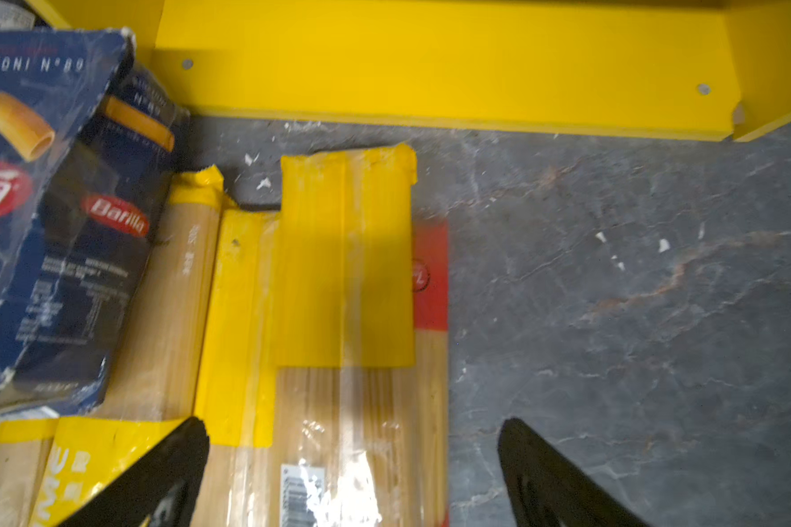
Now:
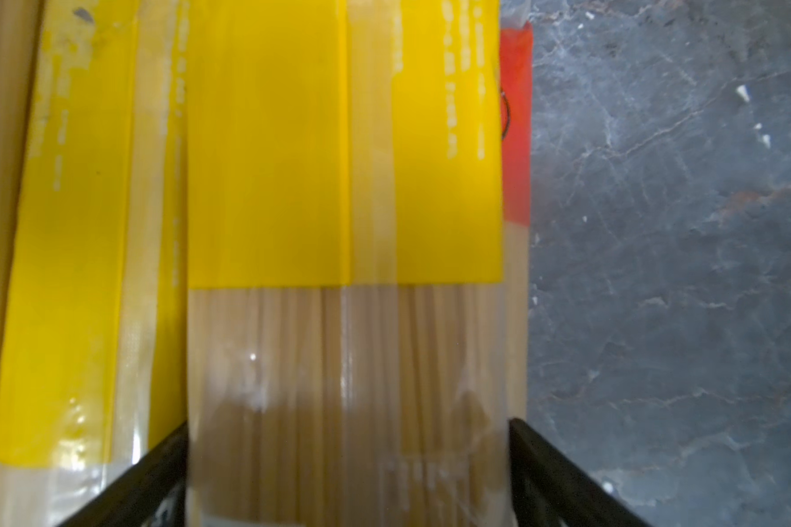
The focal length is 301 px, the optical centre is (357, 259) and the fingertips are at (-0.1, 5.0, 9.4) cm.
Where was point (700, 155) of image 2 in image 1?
[573, 278]
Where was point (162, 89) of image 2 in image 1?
[266, 274]
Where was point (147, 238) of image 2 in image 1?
[258, 342]
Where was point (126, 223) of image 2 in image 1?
[249, 336]
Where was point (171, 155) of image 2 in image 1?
[269, 305]
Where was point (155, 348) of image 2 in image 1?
[261, 391]
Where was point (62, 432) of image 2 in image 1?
[223, 430]
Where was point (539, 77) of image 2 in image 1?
[462, 237]
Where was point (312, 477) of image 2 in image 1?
[327, 448]
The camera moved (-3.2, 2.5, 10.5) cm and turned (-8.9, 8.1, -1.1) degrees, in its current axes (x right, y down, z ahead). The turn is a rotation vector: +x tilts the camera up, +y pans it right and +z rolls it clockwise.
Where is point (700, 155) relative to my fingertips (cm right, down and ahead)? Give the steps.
In image 1: (573, 278)
Lens distortion: small
With the camera's turn undone = (573, 278) rotated by (8.9, -8.1, 1.1) degrees = (514, 235)
Disparity in x = 514 - 700 = -186 px
Pixels from centre = 514 - 357 = 157 px
Depth = (focal length × move right - pixels from centre × move ahead) / disparity = (301 × (-3.2) - 157 × 10.5) / (-186) = (-963.2 - 1648.5) / (-186) = -2611.7 / (-186) = 14.0 cm
Right of the camera ≈ 16.0 cm
Down from the camera ≈ -4.5 cm
Offset = (right, down, depth) - fingertips = (16.0, -4.5, 14.0) - (-0.1, 5.0, 9.4) = (16.1, -9.5, 4.6) cm
Would the fingertips close on that exact spot? no
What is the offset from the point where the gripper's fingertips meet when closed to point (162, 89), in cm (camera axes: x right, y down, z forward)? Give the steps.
In image 1: (266, 274)
Lens distortion: small
With the camera's turn undone = (266, 274) rotated by (8.9, -8.1, 1.1) degrees = (217, 224)
Disparity in y = 224 - 89 = 135 px
Pixels from centre = 224 - 259 = -35 px
Depth = (focal length × move down - pixels from centre × move ahead) / disparity = (301 × 2.5 - (-35) × 10.5) / 135 = (752.5 - (-367.5)) / 135 = 1120 / 135 = 8.3 cm
Right of the camera ≈ -5.4 cm
Down from the camera ≈ -4.4 cm
Offset = (right, down, depth) - fingertips = (-5.4, -4.4, 8.3) - (-0.1, 5.0, 9.4) = (-5.3, -9.4, -1.1) cm
Would the fingertips close on that exact spot? no
